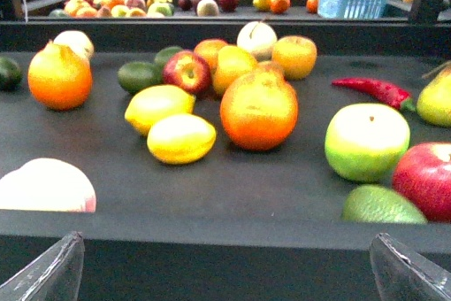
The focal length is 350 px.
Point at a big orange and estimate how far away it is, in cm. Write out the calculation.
Location: (257, 110)
Opposite edges: (230, 139), (287, 82)
Size in the image = √((287 − 230)² + (139 − 82)²) = 81 px
True size ≈ 9.6 cm
Depth = focal length × true size / size in the image = 350 × 9.6 / 81 = 41.5 cm
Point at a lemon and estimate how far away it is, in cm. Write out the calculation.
Location: (182, 138)
Opposite edges: (147, 139), (216, 139)
Size in the image = 216 − 147 = 69 px
True size ≈ 8.1 cm
Depth = focal length × true size / size in the image = 350 × 8.1 / 69 = 41.1 cm
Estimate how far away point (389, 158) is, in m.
0.34
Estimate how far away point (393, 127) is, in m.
0.34
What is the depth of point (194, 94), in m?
0.54
